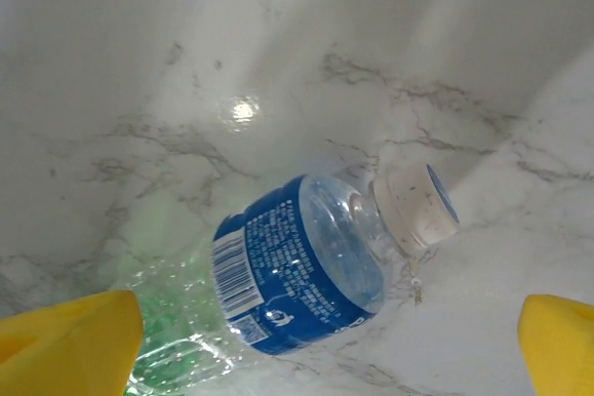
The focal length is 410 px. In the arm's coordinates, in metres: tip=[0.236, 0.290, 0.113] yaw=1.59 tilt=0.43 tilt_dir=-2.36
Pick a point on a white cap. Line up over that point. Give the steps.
White cap: pixel (413, 202)
Going straight down, the gripper lands at: (379, 239)
Offset right in the picture ~ 0.012 m
Offset up in the picture ~ 0.016 m
Picture right, in the arm's axes = (cos(yaw), sin(yaw)) = (cos(1.59), sin(1.59)) = (-0.019, 1.000)
Picture up, in the arm's axes = (-sin(yaw), cos(yaw)) = (-1.000, -0.019)
Move = offset right * picture right + offset up * picture up = 0.012 * (-0.019, 1.000) + 0.016 * (-1.000, -0.019) = (-0.016, 0.012) m
New position = tip + move = (0.236, 0.290) + (-0.016, 0.012) = (0.220, 0.302) m
Length of the move = sqrt((-0.016)**2 + 0.012**2) = 0.02000 m
Lined up already (within 0.02 m)? 0.02000 >= 0.02, so no
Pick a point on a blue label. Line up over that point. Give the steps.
Blue label: pixel (279, 299)
Going straight down, the gripper lands at: (379, 239)
Offset right in the picture ~ -0.031 m
Offset up in the picture ~ -0.017 m
Picture right, in the arm's axes = (cos(yaw), sin(yaw)) = (cos(1.59), sin(1.59)) = (-0.019, 1.000)
Picture up, in the arm's axes = (-sin(yaw), cos(yaw)) = (-1.000, -0.019)
Move = offset right * picture right + offset up * picture up = -0.031 * (-0.019, 1.000) + (-0.017) * (-1.000, -0.019) = (0.018, -0.031) m
New position = tip + move = (0.236, 0.290) + (0.018, -0.031) = (0.254, 0.259) m
Length of the move = sqrt(0.018**2 + (-0.031)**2) = 0.036 m
Lined up already (within 0.02 m)? 0.036 >= 0.02, so no
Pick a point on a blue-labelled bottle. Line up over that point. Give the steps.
Blue-labelled bottle: pixel (294, 271)
Going straight down, the gripper lands at: (379, 239)
Offset right in the picture ~ -0.025 m
Offset up in the picture ~ -0.008 m
Picture right, in the arm's axes = (cos(yaw), sin(yaw)) = (cos(1.59), sin(1.59)) = (-0.019, 1.000)
Picture up, in the arm's axes = (-sin(yaw), cos(yaw)) = (-1.000, -0.019)
Move = offset right * picture right + offset up * picture up = -0.025 * (-0.019, 1.000) + (-0.008) * (-1.000, -0.019) = (0.008, -0.025) m
New position = tip + move = (0.236, 0.290) + (0.008, -0.025) = (0.244, 0.265) m
Length of the move = sqrt(0.008**2 + (-0.025)**2) = 0.026 m
Lined up already (within 0.02 m)? 0.026 >= 0.02, so no
